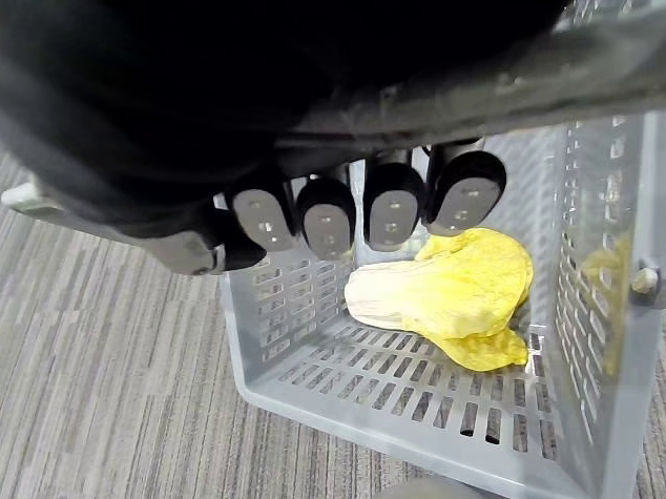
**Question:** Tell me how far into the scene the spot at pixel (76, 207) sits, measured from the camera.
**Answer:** Somewhere near 6 centimeters.

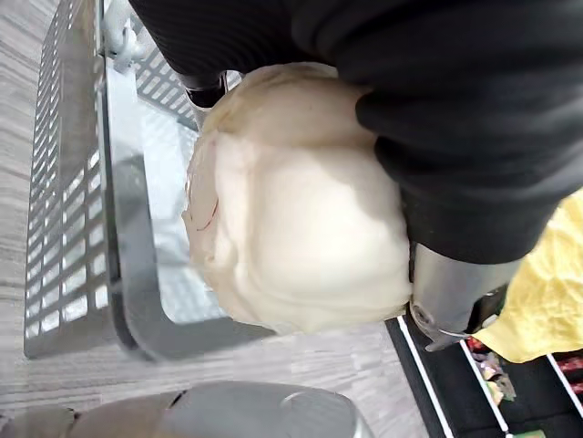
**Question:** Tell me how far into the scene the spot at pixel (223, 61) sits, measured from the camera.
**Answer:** Somewhere near 9 centimeters.

